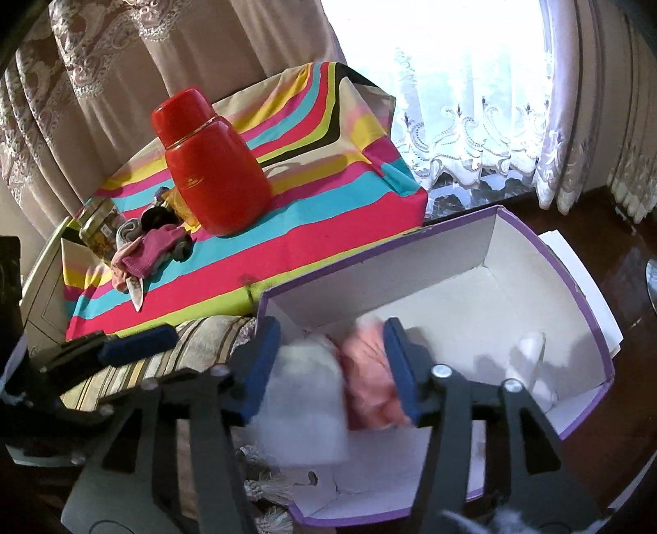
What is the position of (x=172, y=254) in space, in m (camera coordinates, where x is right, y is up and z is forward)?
(-0.292, 0.003, 0.395)

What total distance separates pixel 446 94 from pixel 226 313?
0.888m

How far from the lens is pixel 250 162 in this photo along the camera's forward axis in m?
0.342

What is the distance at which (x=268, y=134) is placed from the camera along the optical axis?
0.617 metres

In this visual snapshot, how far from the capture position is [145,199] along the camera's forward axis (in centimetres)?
63.3

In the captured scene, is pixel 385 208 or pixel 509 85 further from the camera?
pixel 509 85

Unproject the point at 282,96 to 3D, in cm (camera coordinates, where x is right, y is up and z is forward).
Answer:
(-13.8, 44.6, 59.8)

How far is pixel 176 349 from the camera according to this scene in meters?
0.194

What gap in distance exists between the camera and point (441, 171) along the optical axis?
0.913 m

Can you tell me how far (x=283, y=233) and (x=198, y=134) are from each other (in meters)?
0.181

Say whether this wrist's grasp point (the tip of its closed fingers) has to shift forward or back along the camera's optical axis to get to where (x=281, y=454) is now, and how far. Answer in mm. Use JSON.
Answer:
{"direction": "forward", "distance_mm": 30}

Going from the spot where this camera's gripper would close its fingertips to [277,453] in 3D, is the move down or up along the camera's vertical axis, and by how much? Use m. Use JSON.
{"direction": "down", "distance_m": 0.126}

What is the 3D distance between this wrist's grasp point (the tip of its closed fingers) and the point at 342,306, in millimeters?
178

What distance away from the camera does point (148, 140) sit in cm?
58.8

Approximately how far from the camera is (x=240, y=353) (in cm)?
8.7

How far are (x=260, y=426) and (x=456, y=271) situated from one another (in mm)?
297

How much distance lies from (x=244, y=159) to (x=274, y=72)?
1.522 feet

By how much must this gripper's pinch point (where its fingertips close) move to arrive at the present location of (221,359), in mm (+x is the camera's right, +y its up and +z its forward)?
(-104, -60, 76)

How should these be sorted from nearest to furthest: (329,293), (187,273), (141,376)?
(141,376) → (329,293) → (187,273)

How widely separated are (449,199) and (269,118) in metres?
0.811

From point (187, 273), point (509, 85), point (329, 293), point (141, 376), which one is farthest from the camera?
point (509, 85)

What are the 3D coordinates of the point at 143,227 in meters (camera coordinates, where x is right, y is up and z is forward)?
(-0.412, 0.062, 0.436)

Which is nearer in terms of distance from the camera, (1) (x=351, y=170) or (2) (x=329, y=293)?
(2) (x=329, y=293)

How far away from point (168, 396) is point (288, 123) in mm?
669

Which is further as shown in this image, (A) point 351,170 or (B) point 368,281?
(A) point 351,170

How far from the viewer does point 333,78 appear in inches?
15.31

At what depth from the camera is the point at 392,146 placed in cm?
35.7
